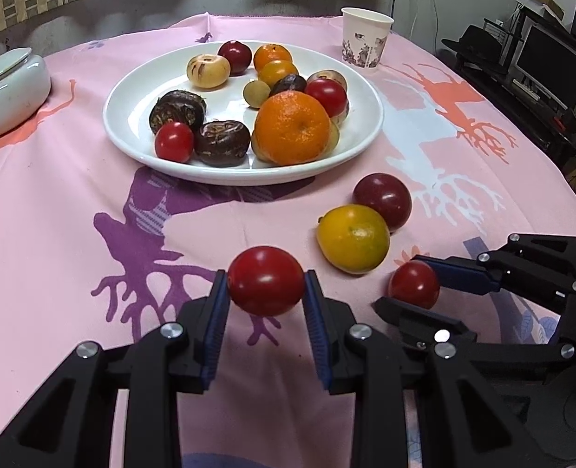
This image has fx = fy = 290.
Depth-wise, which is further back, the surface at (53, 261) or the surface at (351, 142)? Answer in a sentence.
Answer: I'd go with the surface at (351, 142).
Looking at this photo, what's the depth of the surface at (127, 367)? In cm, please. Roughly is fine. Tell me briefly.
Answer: Looks like 7 cm.
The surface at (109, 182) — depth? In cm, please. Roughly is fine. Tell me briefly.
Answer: Roughly 18 cm from the viewpoint.
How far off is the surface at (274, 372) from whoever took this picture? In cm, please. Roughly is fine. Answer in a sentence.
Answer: Its depth is about 13 cm.
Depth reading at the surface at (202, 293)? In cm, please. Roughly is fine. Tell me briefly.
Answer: Roughly 14 cm.
